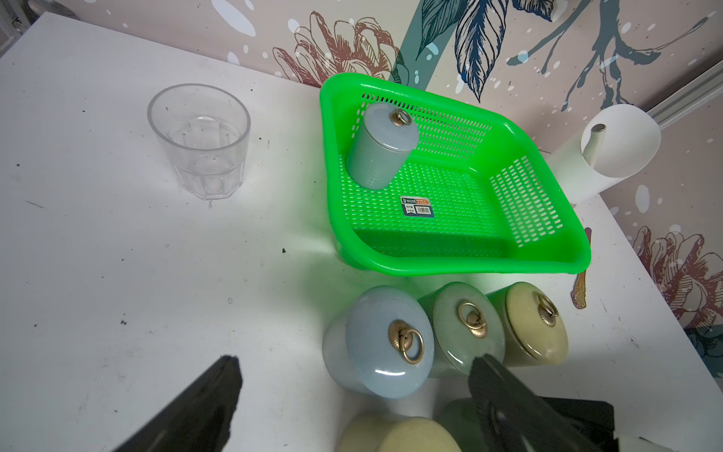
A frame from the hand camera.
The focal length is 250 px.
Operator: How far past the fingertips, in the pointing direction, is the pale blue-grey tea canister @ (377, 345)? Answer in inches.
Robot: about 2.6 inches
Operator: What's the range from the camera to the sage-green canister @ (465, 321)? Answer in inches.
Robot: about 8.8 inches
Operator: Should the hand be moved left or right to match up with the pale blue-grey tea canister @ (377, 345)?
Robot: right
Operator: How much space is there between your fingertips and the bright green basket @ (503, 225)? Answer in inches.
Robot: about 16.4 inches
